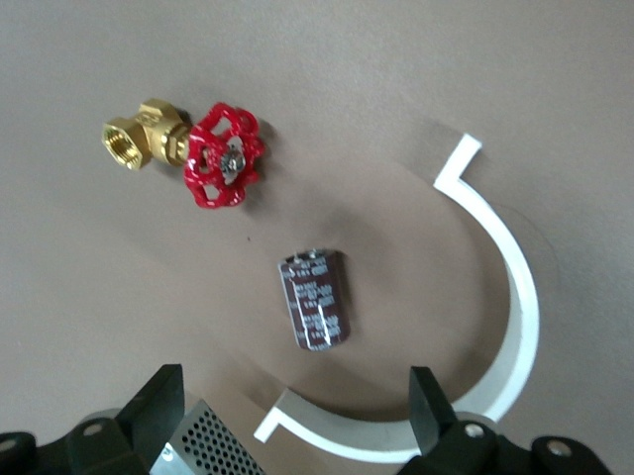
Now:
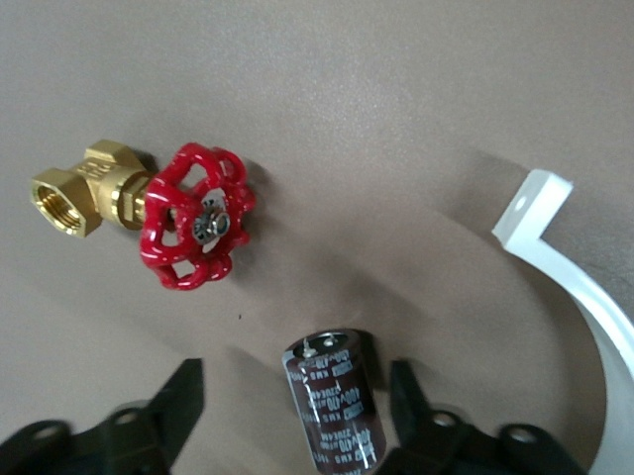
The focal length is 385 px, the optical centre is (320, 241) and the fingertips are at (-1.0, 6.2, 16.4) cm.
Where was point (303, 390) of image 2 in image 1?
[291, 285]
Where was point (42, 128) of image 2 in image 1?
[104, 87]
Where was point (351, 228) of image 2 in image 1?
[334, 173]
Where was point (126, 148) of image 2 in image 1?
[169, 106]
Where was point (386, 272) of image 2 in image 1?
[358, 206]
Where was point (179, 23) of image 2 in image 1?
[213, 11]
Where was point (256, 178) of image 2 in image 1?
[265, 133]
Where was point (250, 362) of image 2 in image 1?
[253, 273]
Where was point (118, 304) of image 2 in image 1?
[156, 227]
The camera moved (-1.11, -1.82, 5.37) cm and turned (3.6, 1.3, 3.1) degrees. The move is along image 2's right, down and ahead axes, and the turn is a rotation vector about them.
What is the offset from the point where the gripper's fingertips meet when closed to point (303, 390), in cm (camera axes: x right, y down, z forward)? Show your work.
Match in image 1: (291, 285)
Lens distortion: small
Corrected for the turn = (291, 285) rotated by (-3.6, -1.3, -3.1) degrees = (285, 312)
Parallax in y = 312 - 390 = -78 px
Pixels from centre = 312 - 241 = 71 px
Depth = (focal length · move down - pixels from centre · move ahead) / parallax = (385 · (-1.82) - 71 · 5.37) / (-78) = (-700.7 - 381.27) / (-78) = -1081.97 / (-78) = 13.9 cm
Right of the camera = (x - centre x) · depth / focal length = (303 - 320) · 13.9 / 385 = -0.6 cm
Down from the camera = (y - centre y) · depth / focal length = (390 - 241) · 13.9 / 385 = 5.4 cm
From the fingertips = (right, down, depth) - fingertips = (-0.6, 5.4, 13.9) - (-1.0, 6.2, 16.4) = (0.4, -0.8, -2.5) cm
Between the fingers? maybe
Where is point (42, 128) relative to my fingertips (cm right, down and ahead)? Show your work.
Match in image 1: (104, 87)
Lens distortion: small
Corrected for the turn = (104, 87) rotated by (-3.6, -1.3, -3.1) degrees = (90, 124)
Parallax in x = 90 - 42 = 48 px
Pixels from centre = 90 - 320 = -230 px
Depth = (focal length · move right - pixels from centre · move ahead) / parallax = (385 · (-1.11) - (-230) · 5.37) / 48 = (-427.35 - (-1235.1)) / 48 = 807.75 / 48 = 16.8 cm
Right of the camera ≈ -12.3 cm
Down from the camera ≈ -5.1 cm
From the fingertips = (right, down, depth) - fingertips = (-12.3, -5.1, 16.8) - (-1.0, 6.2, 16.4) = (-11.3, -11.3, 0.4) cm
Between the fingers? no
